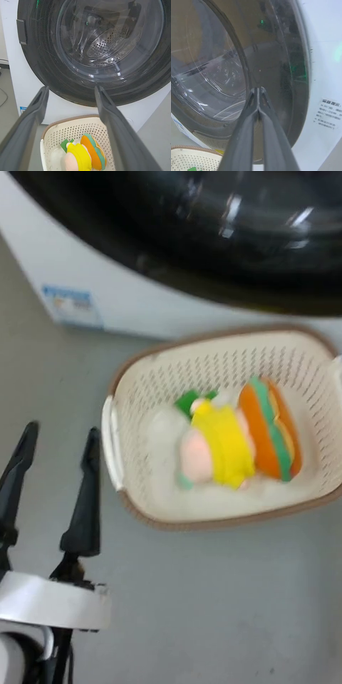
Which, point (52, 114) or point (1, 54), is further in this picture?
point (1, 54)

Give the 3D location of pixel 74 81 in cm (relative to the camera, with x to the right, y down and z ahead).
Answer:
(-4.0, -1.3, 40.7)

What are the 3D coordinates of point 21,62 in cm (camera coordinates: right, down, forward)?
(-21.7, -7.7, 37.2)

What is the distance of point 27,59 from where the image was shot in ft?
1.10

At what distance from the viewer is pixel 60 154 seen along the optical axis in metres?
0.50

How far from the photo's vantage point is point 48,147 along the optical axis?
474 mm

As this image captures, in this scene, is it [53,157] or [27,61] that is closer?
[27,61]

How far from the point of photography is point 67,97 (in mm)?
426

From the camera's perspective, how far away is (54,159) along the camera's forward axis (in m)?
0.48

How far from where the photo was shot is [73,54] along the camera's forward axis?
1.373 feet

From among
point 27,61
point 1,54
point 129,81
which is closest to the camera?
point 27,61

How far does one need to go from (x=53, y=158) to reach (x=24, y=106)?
0.25 meters

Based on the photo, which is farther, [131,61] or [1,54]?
[1,54]

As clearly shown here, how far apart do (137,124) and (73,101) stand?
363 millimetres

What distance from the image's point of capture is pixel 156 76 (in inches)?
15.68

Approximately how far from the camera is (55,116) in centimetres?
53.6

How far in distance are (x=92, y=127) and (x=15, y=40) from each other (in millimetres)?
470

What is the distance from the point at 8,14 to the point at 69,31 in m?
0.18

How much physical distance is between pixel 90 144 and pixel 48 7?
1.641ft

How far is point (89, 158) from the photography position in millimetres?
453

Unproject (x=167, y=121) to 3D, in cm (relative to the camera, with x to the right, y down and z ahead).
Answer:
(54.7, 24.0, 81.7)

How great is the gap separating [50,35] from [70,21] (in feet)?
0.25

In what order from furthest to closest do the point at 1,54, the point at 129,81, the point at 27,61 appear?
1. the point at 1,54
2. the point at 129,81
3. the point at 27,61
